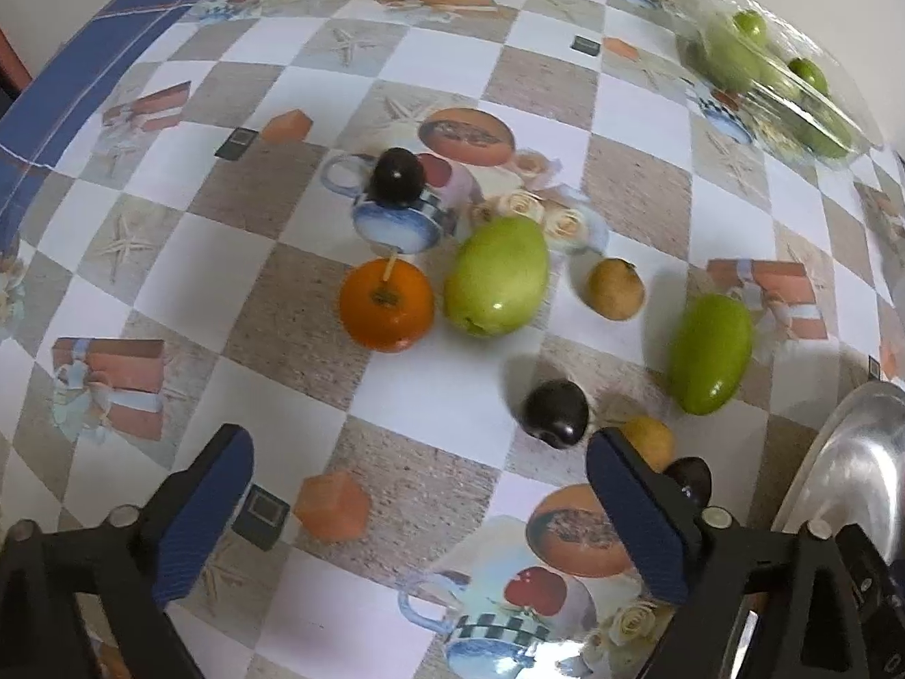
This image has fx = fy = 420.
Input: Width of the small orange seen at x=391, y=314 please. Tell me briefly.
Output: Around 3.5 cm across.
Input: Tell me the distance between the dark fruit seen at x=554, y=410 and the yellow fruit seen at x=646, y=434. Tell me briefly.
Output: Best guess: 3.9 cm.
